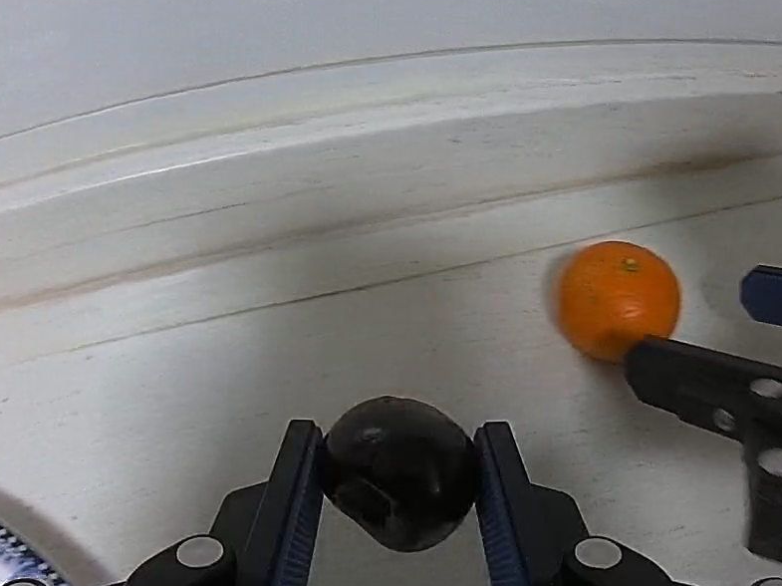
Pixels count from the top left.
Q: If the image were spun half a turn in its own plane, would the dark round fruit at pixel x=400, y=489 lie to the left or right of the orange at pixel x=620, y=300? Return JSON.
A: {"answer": "right"}
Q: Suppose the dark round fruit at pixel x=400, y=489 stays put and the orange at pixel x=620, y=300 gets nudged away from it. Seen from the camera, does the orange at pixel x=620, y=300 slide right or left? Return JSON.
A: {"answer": "right"}
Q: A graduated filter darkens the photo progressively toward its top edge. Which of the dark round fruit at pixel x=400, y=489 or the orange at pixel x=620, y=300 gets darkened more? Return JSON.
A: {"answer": "the orange"}
